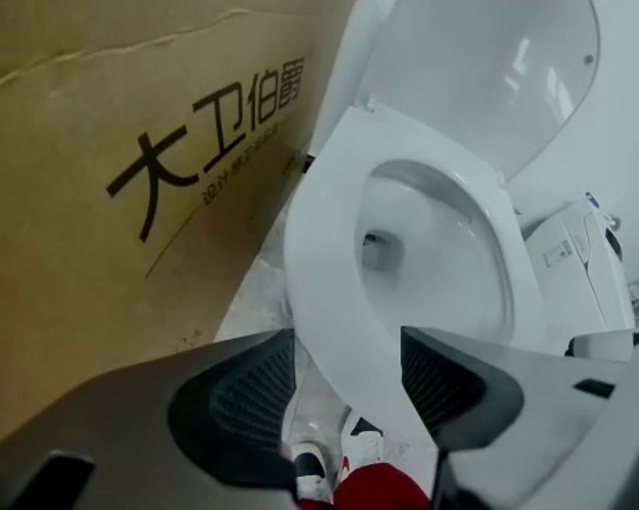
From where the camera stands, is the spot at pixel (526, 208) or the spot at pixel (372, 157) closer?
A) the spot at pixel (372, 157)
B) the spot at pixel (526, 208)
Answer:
A
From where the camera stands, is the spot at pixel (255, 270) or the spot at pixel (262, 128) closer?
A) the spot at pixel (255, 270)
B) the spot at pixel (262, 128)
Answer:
B
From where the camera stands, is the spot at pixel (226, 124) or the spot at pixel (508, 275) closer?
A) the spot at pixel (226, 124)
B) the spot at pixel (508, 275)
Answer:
A
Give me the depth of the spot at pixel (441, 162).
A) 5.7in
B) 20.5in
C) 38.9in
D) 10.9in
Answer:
D
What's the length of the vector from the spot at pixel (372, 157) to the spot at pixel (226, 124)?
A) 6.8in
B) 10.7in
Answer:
A
